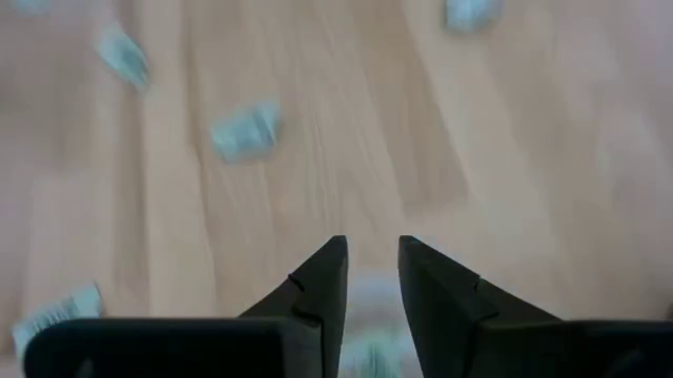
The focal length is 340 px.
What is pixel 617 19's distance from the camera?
277 mm

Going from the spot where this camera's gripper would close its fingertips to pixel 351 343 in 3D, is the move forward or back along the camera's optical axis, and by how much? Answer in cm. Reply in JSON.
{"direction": "forward", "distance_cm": 10.5}

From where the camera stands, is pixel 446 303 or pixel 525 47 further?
pixel 525 47

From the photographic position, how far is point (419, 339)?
0.09 metres

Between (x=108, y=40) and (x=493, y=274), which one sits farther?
(x=108, y=40)

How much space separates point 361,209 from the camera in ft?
0.80

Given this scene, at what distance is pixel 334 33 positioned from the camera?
294 mm

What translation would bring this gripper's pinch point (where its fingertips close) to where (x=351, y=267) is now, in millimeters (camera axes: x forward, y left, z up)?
(123, 2, -34)

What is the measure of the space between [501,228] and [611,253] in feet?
0.23

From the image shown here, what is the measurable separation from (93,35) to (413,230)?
0.34m

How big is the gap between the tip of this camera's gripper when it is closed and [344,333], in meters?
0.13

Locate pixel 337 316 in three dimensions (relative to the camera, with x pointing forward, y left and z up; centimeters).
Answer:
(7.5, 0.1, -2.8)

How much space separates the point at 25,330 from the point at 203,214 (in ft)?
0.47

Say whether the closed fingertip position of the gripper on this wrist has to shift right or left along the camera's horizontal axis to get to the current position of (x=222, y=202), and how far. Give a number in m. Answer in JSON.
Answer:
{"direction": "left", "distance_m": 0.098}

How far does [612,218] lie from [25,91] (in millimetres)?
484

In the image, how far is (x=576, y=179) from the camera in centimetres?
23.8

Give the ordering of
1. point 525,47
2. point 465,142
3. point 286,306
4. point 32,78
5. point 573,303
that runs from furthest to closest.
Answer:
point 32,78 → point 525,47 → point 465,142 → point 573,303 → point 286,306

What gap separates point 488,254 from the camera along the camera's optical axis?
0.23m

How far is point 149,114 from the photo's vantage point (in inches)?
11.15

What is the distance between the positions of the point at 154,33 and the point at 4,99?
143mm

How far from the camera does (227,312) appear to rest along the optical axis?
0.752ft

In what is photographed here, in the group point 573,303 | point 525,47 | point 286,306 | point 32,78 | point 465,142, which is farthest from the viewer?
point 32,78

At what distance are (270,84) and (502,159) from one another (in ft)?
0.63

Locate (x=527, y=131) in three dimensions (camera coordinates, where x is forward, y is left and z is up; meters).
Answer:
(0.252, -0.140, 0.044)

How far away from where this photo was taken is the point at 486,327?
0.06m

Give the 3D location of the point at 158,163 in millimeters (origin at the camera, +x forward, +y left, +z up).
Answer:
(268, 144, 22)

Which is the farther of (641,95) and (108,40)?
(108,40)
